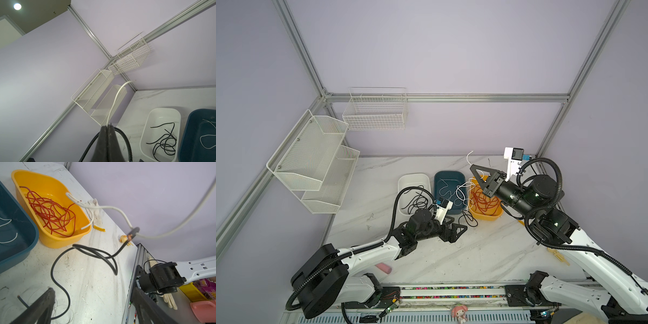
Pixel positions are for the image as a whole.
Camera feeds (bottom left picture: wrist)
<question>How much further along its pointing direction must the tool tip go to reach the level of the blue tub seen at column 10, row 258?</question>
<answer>2.3 inches or so.</answer>
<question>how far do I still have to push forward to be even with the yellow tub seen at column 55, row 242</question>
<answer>Approx. 5.6 inches.</answer>
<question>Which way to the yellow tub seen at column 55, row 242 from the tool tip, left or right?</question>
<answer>I'd say left.</answer>
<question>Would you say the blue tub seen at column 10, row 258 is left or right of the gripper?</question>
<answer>Left, judging by the image.</answer>
